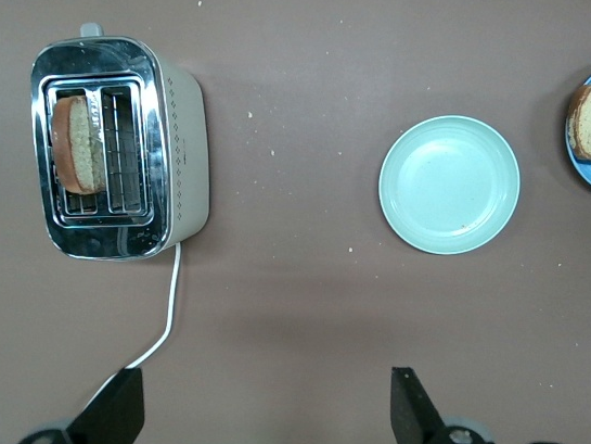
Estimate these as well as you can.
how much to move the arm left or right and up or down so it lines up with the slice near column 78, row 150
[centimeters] 21.4cm left / 10.7cm up.
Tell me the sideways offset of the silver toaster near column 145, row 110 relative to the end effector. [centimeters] 15.2cm left.
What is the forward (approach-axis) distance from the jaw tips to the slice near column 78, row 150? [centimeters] 27.7cm.
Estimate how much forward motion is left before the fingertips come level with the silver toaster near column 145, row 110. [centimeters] 30.3cm.
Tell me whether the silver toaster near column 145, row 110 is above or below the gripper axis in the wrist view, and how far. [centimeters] 15.2cm up.
